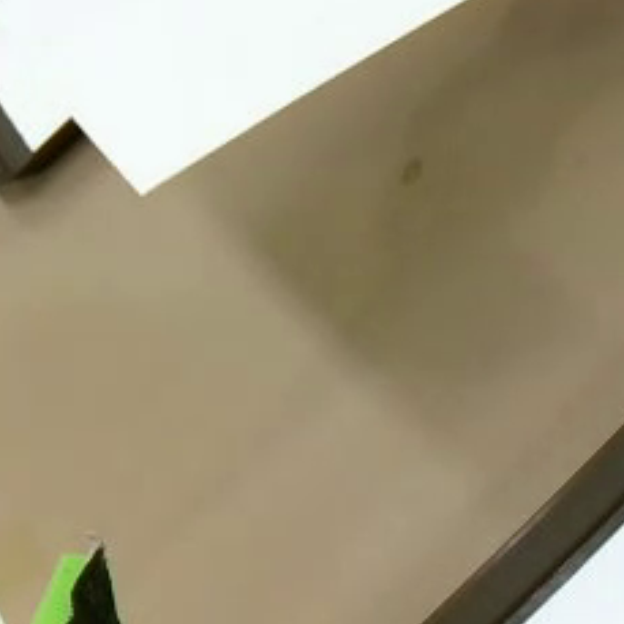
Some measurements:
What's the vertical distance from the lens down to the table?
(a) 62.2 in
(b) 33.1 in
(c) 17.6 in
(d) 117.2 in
(c) 17.6 in
